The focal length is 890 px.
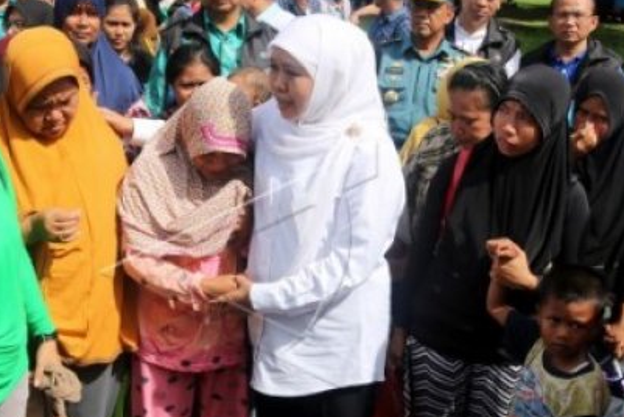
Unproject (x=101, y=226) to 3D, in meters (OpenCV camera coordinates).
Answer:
(-0.67, 0.06, 2.83)

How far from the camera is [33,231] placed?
2.63 m

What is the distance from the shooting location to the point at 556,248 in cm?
296

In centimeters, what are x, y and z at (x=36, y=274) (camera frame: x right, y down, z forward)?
(-87, 21, 277)

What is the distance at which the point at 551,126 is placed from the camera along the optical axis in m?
2.84

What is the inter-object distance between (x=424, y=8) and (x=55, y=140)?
290 cm

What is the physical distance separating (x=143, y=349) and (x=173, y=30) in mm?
2404

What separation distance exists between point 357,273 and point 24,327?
990 millimetres

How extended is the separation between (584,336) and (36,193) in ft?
5.63

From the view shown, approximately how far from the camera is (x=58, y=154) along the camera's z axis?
8.99 feet

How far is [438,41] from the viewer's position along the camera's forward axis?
5.13m

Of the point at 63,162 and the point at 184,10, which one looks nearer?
the point at 63,162

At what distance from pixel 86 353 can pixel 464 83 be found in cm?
158

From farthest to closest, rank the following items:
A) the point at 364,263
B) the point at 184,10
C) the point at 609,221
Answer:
the point at 184,10, the point at 609,221, the point at 364,263

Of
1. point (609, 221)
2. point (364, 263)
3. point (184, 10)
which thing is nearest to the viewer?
point (364, 263)

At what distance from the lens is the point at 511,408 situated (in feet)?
9.46

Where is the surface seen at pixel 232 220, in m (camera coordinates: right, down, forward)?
(-0.26, 0.04, 2.89)

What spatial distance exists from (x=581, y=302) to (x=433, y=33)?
107 inches

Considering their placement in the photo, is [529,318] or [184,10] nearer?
[529,318]

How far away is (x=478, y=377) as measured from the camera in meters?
3.02

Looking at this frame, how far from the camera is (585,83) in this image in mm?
3473

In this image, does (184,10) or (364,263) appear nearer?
(364,263)

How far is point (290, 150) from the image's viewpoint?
9.02 feet
